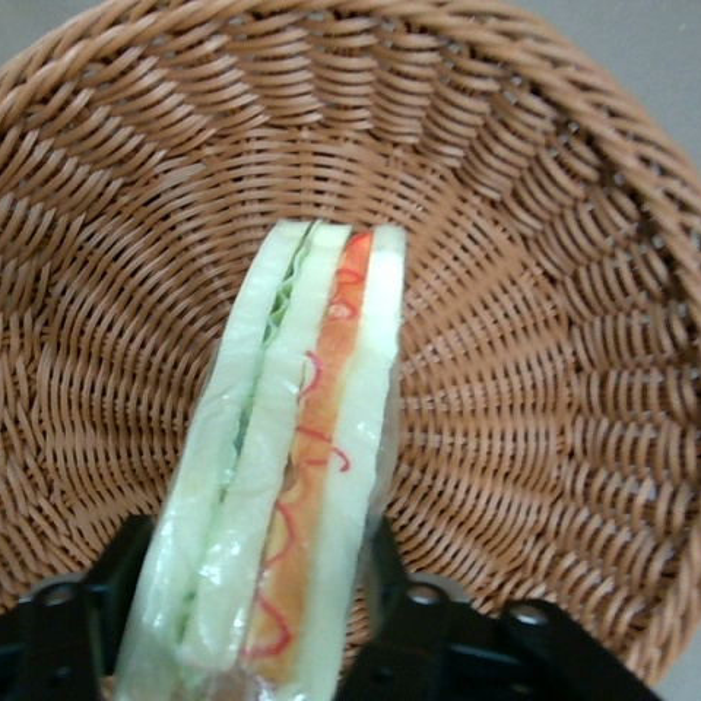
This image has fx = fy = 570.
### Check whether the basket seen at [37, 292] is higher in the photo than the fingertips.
Yes.

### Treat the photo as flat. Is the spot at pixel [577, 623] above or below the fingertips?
Below.

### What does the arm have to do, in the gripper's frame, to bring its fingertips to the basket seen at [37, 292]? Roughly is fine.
Left: 93 mm, up: 67 mm, forward: 73 mm.

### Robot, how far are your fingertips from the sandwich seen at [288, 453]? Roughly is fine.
Around 34 mm.

